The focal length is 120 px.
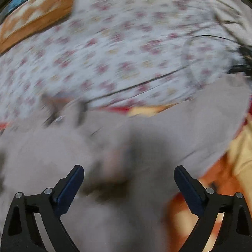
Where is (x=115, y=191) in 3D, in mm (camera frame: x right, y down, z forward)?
(-15, 91, 150)

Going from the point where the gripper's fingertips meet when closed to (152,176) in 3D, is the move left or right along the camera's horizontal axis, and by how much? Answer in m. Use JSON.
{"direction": "right", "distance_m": 0.033}

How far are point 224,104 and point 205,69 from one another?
16.4 centimetres

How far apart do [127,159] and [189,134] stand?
129 millimetres

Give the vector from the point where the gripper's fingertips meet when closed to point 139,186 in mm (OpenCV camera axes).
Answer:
(14, 39, 21)

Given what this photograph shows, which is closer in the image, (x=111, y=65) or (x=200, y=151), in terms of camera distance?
(x=200, y=151)

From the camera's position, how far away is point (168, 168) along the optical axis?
0.535 ft

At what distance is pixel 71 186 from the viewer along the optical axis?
0.079 metres

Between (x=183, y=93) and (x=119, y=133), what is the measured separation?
9.21 inches

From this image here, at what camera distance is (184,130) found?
220 millimetres

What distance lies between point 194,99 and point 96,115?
0.245 m

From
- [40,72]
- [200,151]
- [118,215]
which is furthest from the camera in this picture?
[40,72]

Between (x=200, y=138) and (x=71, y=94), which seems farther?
(x=71, y=94)

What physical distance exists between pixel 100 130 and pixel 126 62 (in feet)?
0.623

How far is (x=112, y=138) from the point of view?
0.217 meters

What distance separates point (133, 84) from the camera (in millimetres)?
292

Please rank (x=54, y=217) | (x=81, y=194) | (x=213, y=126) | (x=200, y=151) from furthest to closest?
(x=213, y=126) → (x=200, y=151) → (x=81, y=194) → (x=54, y=217)

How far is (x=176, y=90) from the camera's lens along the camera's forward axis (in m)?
0.310

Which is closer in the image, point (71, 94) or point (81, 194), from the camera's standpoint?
point (81, 194)

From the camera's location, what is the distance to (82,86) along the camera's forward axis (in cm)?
28.6

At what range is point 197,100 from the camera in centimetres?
25.4

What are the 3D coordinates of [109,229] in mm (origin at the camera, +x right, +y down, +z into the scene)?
(-22, 128, 107)

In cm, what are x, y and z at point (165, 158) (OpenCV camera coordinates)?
(6.4, 5.2, 17.8)

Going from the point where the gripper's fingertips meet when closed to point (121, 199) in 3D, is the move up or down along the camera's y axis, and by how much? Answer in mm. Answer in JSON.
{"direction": "down", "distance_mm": 56}

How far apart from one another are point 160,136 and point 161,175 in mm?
81

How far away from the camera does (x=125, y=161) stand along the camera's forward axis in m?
0.177

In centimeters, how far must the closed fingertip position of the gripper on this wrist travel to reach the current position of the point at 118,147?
7.1
